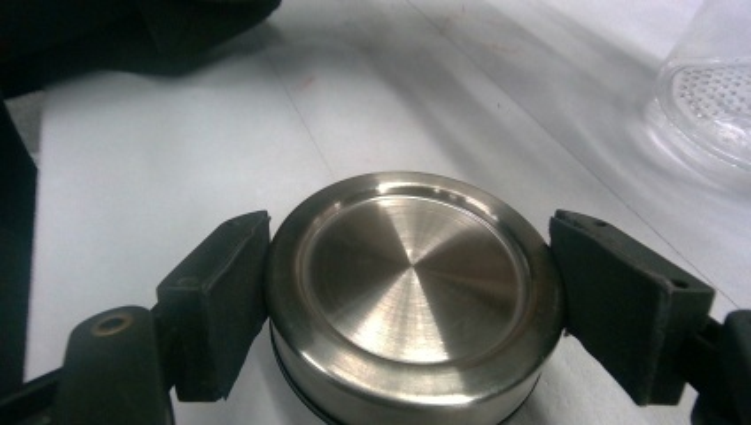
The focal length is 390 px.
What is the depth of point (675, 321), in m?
0.06
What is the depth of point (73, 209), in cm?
14.4
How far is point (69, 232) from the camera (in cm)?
13.8
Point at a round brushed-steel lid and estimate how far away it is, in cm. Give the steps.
Pixel: (415, 296)
Opposite edges: (268, 298), (560, 298)
Size in the image = 560 - 268 = 292 px
Actual size ≈ 6.2 cm
Distance = focal length × actual size / size in the image = 390 × 6.2 / 292 = 8.3 cm
